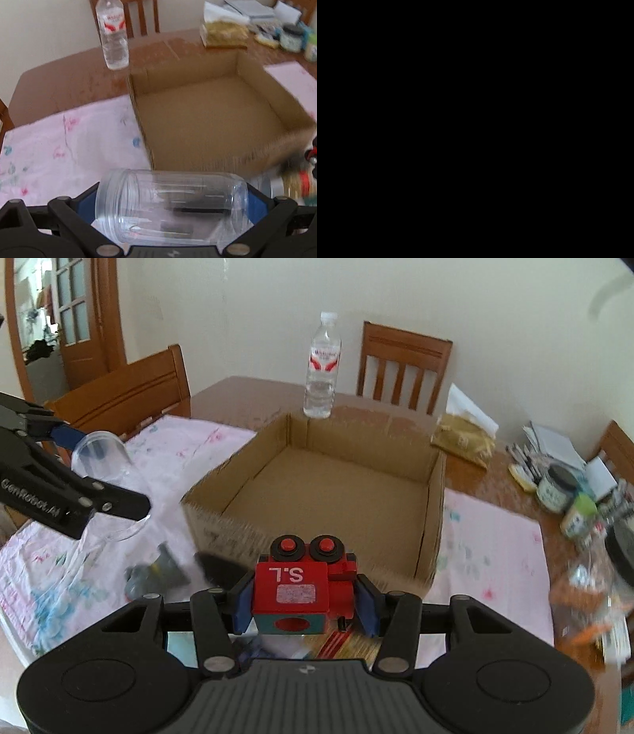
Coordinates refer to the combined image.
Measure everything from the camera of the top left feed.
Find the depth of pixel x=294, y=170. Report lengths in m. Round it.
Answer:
0.27 m
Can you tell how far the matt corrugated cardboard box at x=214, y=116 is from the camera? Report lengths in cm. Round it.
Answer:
39 cm
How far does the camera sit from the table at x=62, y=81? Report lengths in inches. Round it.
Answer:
21 in
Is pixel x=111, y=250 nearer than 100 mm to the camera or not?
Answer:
yes
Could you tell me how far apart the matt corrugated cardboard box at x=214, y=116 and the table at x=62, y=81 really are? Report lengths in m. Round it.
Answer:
0.41 m
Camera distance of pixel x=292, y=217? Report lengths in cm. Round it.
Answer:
8 cm
